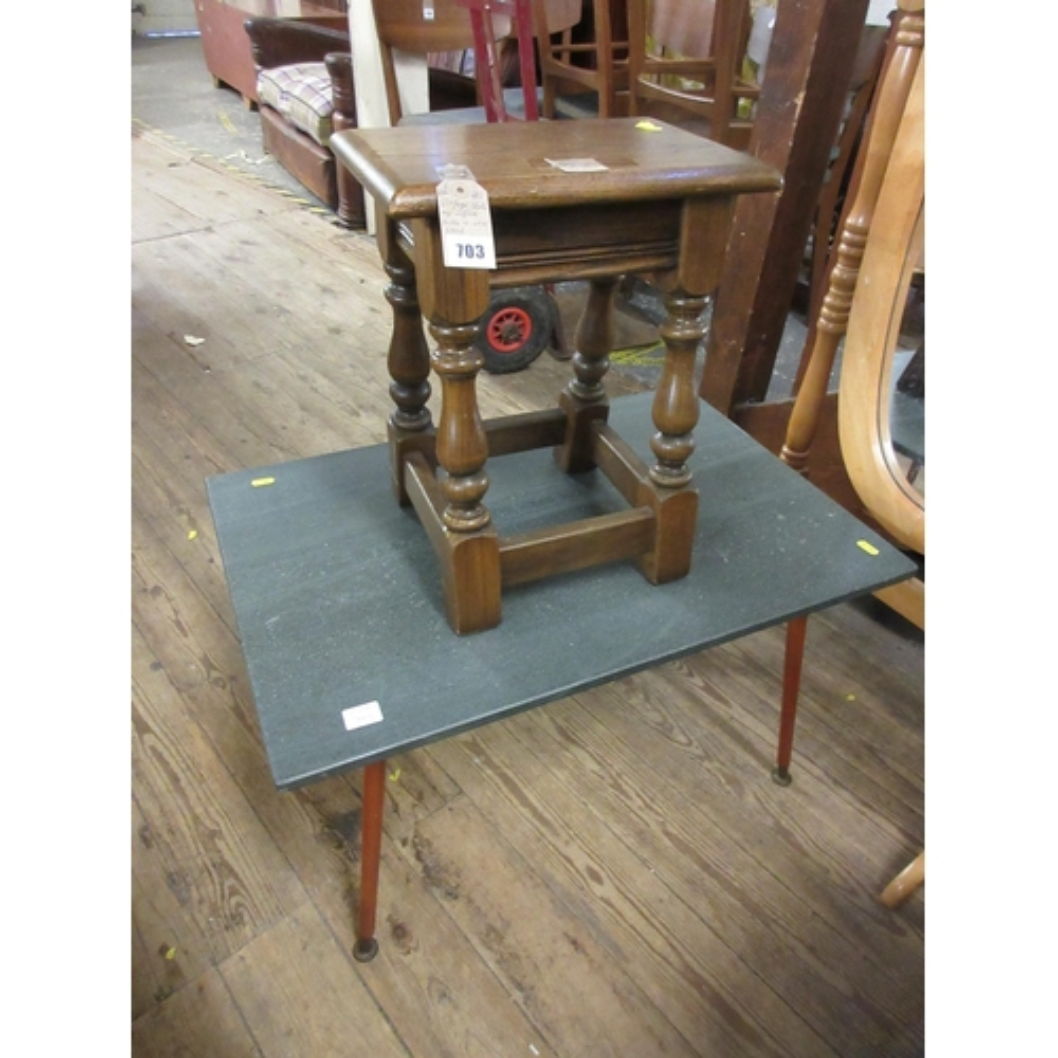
1. whats closer to the camera the curved wood frame or the number tag on stool
The number tag on stool
2. Report the depth value at the stool top near (534, 163). (Unit: cm)
Roughly 111 centimetres
3. The point at (424, 796) and the turned stool leg near (458, 439): which is further from the camera?
The point at (424, 796)
4. Need the farther of the point at (428, 252) and the coffee table from the camera.
The coffee table
5. How far does the coffee table near (551, 635) sit from the stool top near (534, 163), in cm?
Roughly 48 centimetres
6. How far does the camera sit from the point at (417, 836), in cm?
Roughly 155 centimetres
